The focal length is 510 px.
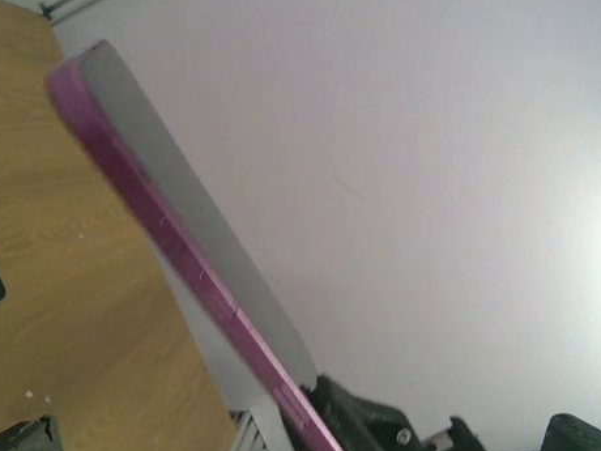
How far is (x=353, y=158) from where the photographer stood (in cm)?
79.5

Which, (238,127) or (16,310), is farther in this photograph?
(238,127)

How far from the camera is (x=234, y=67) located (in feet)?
2.595

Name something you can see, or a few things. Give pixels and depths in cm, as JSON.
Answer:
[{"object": "purple case", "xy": [190, 259], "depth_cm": 11.9}]

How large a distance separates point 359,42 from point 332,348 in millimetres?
480

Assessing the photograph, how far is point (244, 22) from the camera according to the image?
30.66 inches

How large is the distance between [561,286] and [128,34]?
77.0cm

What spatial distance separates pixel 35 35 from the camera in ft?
2.315

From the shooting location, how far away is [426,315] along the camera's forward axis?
823 mm

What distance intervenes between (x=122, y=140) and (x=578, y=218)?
2.628 feet

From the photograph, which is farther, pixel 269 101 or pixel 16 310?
pixel 269 101

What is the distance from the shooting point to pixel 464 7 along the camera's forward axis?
74.1 cm

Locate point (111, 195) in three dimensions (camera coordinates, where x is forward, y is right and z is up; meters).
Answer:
(0.736, -0.271, 0.042)

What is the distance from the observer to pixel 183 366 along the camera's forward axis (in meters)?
0.747

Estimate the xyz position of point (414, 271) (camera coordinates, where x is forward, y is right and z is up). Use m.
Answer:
(0.813, 0.181, -0.073)

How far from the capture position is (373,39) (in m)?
0.763

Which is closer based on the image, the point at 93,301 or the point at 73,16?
the point at 93,301

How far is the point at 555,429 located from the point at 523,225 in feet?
2.472
